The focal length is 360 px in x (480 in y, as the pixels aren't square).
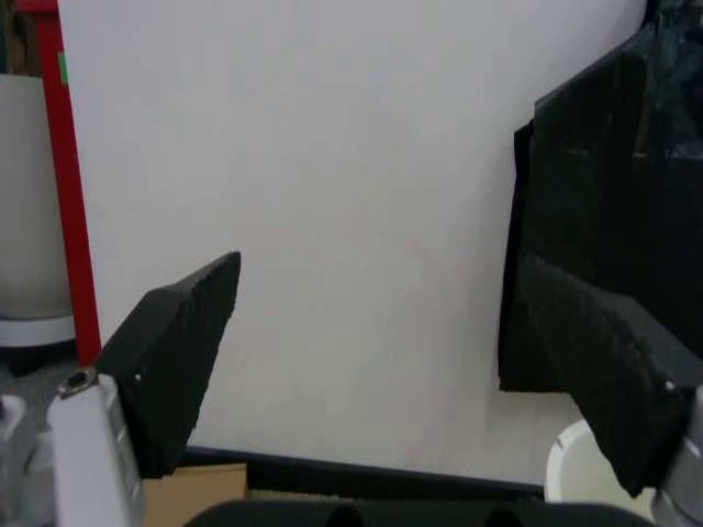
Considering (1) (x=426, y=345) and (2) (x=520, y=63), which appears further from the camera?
(1) (x=426, y=345)

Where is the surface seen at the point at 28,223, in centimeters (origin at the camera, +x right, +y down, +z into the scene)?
(-63.3, -6.6, 68.8)

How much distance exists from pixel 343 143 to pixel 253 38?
14.9cm

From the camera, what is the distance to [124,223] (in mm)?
506

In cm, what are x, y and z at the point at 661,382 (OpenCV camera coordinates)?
(6.4, 1.8, 7.2)

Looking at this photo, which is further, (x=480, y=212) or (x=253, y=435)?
(x=253, y=435)

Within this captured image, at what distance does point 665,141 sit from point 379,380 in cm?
42.1

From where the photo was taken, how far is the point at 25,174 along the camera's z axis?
2.188ft

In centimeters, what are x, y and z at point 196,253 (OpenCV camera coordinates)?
(-22.3, -1.6, 51.1)

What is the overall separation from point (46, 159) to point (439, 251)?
751 millimetres

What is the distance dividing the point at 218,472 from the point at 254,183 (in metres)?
0.328

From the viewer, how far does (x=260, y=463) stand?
577 mm

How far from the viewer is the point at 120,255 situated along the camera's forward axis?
1.698 ft

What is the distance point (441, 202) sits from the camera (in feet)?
1.573

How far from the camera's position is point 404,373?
535mm

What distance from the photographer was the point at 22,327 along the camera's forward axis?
743 mm

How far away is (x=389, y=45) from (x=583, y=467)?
40.2cm

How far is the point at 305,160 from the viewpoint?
0.476m

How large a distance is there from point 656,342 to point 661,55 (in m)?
0.465

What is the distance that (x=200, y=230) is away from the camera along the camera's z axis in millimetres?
503

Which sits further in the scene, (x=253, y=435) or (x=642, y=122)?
(x=253, y=435)
